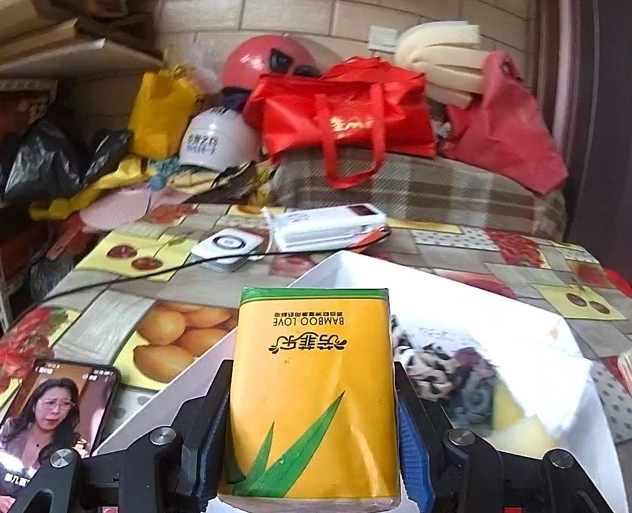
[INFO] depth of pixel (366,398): 91 millimetres
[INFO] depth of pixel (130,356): 226 millimetres
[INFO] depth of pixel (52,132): 683 millimetres
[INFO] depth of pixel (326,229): 458 millimetres
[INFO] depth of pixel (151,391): 201 millimetres
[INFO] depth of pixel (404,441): 83 millimetres
